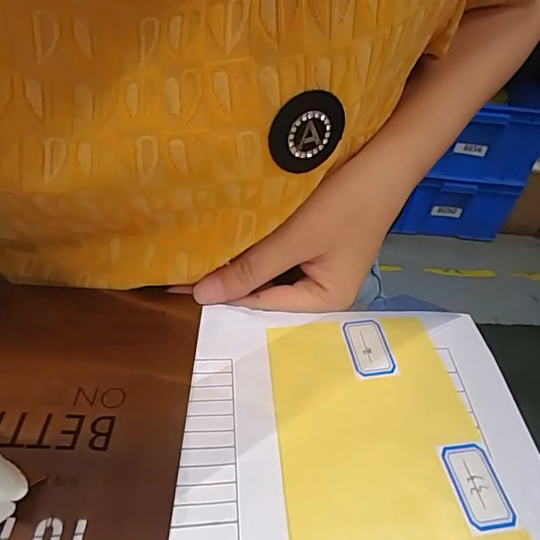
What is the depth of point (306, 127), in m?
0.180
